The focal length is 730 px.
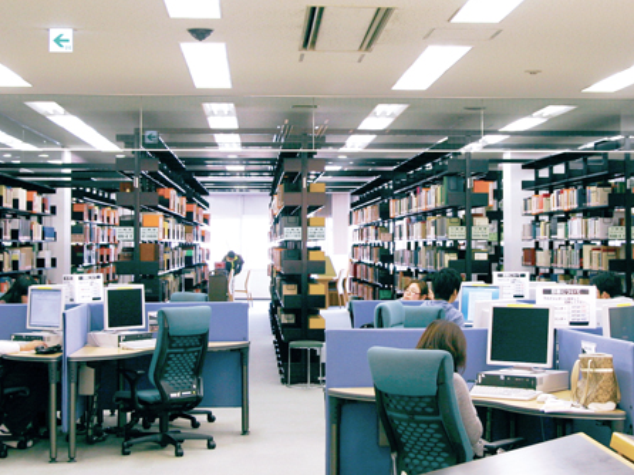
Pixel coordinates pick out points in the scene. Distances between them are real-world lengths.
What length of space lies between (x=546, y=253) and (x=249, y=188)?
36.0 ft

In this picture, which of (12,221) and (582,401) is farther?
(12,221)

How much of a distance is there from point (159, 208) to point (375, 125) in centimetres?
327

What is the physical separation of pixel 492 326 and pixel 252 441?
244cm

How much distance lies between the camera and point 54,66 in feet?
22.5

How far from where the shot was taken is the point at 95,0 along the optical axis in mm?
5068

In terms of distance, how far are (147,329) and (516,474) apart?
4.78 m

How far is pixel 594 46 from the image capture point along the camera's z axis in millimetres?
6017

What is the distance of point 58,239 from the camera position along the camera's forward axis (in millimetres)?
12405

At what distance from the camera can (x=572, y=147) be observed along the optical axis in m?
9.00

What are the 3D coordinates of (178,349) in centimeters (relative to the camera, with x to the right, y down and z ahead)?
(-103, 83, 555)

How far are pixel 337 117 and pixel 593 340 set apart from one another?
5388mm

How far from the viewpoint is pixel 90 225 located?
13.5 meters

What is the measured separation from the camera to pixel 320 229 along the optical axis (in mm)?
8574

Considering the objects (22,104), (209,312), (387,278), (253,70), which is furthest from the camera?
(387,278)

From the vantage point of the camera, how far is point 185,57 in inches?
257

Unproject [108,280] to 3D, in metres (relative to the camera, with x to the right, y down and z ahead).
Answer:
(-3.91, 0.81, 14.09)

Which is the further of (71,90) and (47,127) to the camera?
(47,127)

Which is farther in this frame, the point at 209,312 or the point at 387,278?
the point at 387,278

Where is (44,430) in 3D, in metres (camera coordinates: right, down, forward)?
(-2.20, 1.56, 6.11)

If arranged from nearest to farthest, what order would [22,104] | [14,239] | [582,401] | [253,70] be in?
[582,401] → [253,70] → [22,104] → [14,239]

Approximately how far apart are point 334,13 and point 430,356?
3000 mm

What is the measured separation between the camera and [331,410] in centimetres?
402
